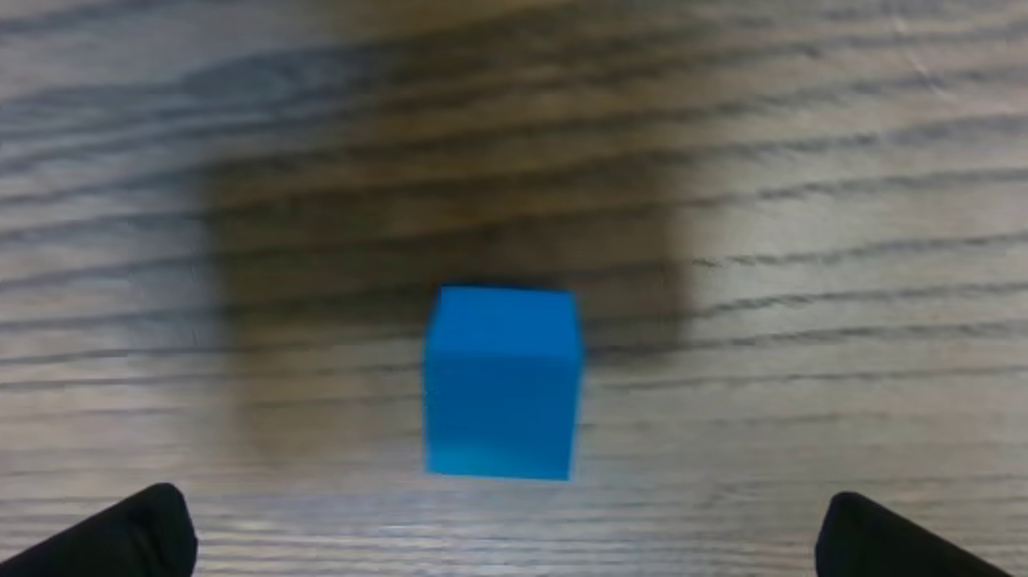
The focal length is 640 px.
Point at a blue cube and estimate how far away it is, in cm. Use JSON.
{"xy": [503, 385], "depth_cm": 10.6}
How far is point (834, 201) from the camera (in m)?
0.122
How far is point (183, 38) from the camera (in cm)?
11.4
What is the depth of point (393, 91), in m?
0.116
